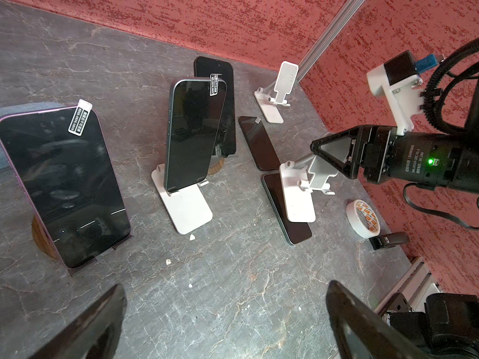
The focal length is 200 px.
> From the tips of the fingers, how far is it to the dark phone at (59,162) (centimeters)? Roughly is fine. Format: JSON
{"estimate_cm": 18}
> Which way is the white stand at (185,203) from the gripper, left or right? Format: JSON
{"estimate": "left"}
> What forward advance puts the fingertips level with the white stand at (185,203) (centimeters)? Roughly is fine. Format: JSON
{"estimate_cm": 22}
